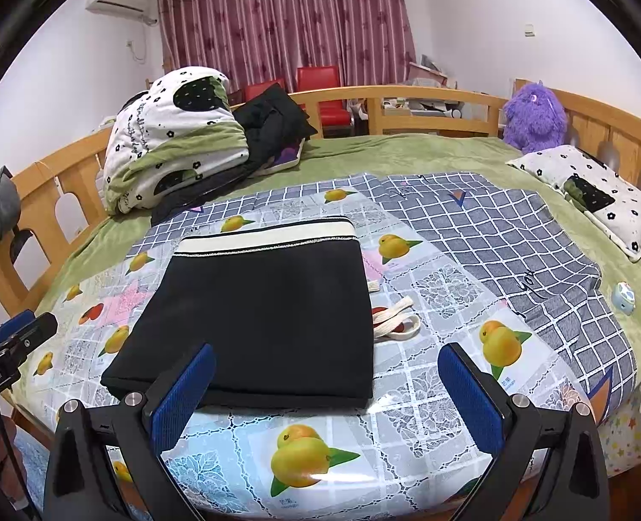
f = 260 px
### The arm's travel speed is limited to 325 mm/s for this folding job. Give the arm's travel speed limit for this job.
325 mm/s

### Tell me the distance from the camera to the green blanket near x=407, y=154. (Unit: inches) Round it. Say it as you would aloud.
thirty-four inches

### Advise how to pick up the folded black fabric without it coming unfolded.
Support it from underneath, keeping it flat.

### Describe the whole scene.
A folded black cloth item lies on a fruit-print cover spread over a bed with green bedding. Pillows, a purple fluffy toy and a pile of dark and patterned fabric sit around the bed's edges. Red chairs and patterned curtains are visible behind it, and two black gripper arms with blue pads reach in from the front.

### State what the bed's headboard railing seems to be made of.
It seems to be made of light-coloured wood.

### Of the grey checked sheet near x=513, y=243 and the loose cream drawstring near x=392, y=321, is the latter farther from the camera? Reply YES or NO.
NO

